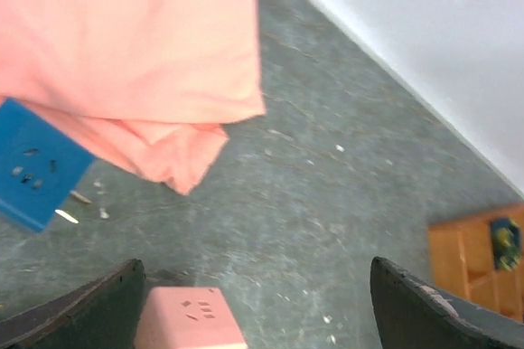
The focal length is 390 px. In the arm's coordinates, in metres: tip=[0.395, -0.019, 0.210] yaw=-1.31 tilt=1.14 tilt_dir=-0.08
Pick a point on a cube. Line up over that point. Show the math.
Cube: pixel (189, 339)
Where the gripper would land: (112, 272)
Offset right in the image ≈ 0.033 m
Offset up in the image ≈ -0.045 m
Image right, in the arm's axes = (cos(yaw), sin(yaw)) = (cos(-1.31), sin(-1.31)) = (0.258, -0.966)
Image up, in the arm's axes = (-sin(yaw), cos(yaw)) = (0.966, 0.258)
Move = offset right × image right + offset up × image up = 0.033 × (0.258, -0.966) + (-0.045) × (0.966, 0.258) = (-0.035, -0.043) m
New position = tip + move = (0.395, -0.019) + (-0.035, -0.043) = (0.360, -0.062) m
Distance to move = √((-0.035)² + (-0.043)²) = 0.055 m
Lined up before moving (within 0.02 m)? 0.055 ≥ 0.02, so no
